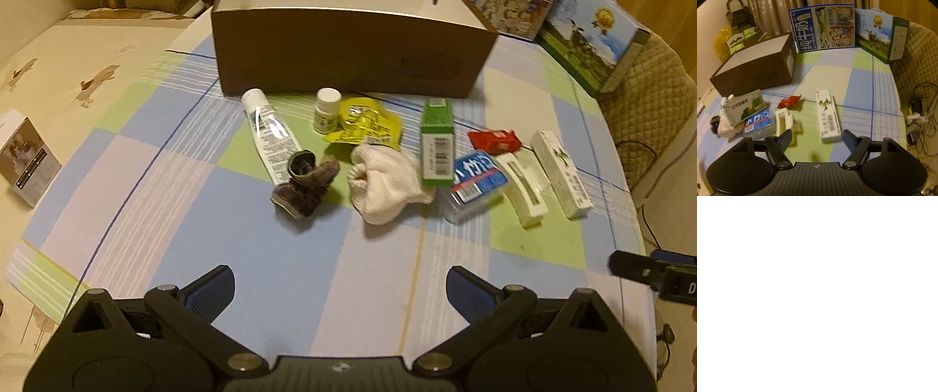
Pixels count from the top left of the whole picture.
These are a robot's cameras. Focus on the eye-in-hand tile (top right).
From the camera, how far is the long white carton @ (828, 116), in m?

~0.231 m.

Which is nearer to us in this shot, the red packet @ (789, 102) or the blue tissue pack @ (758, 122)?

The blue tissue pack.

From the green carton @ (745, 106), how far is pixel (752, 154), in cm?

~22.8 cm.

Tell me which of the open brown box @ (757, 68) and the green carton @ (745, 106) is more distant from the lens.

The open brown box.

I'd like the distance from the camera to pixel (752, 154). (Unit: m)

~0.059 m.

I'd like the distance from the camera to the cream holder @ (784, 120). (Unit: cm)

~24.4 cm.

